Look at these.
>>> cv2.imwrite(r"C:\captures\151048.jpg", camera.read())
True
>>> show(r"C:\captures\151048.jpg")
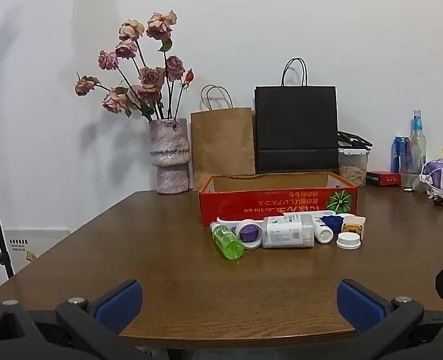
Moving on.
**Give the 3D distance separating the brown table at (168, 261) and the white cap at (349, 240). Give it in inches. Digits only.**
11.5

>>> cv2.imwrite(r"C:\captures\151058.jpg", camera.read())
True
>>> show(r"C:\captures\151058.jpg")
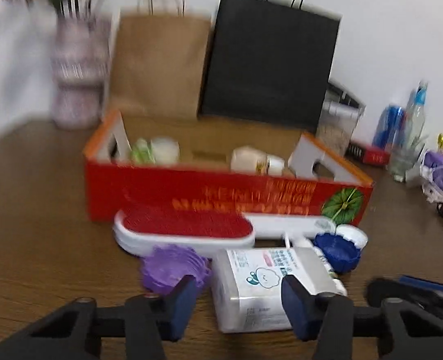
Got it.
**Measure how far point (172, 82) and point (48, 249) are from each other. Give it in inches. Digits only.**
18.2

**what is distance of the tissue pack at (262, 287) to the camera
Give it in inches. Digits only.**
7.6

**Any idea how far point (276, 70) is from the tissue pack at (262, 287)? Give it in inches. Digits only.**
20.1

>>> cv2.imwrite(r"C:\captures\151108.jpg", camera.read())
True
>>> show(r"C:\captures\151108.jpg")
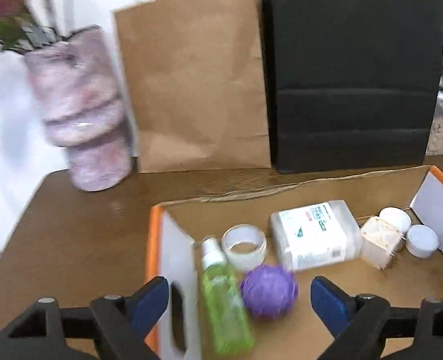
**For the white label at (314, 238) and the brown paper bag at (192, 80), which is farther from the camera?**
brown paper bag

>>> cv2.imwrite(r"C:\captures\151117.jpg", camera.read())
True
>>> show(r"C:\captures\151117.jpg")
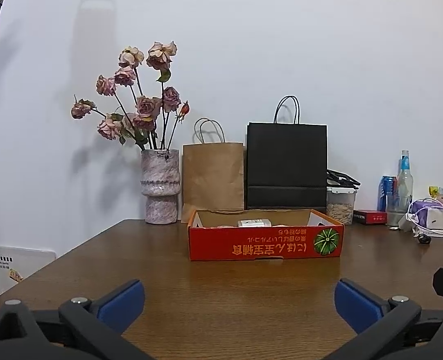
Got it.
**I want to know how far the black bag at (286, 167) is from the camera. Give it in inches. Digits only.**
37.1

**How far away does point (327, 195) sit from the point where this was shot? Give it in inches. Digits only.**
37.5

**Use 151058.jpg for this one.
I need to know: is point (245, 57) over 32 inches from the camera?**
no

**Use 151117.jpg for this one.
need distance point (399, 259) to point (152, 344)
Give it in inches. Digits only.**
21.3

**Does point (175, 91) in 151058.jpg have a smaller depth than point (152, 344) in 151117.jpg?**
no

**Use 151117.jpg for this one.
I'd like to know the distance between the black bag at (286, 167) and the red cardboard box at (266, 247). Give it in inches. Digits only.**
15.6

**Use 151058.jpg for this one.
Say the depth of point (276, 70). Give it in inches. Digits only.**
23.6

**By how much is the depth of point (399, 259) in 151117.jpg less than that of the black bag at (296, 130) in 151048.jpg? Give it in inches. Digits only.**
13.5

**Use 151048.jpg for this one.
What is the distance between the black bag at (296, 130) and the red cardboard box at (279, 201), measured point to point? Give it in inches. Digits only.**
15.3

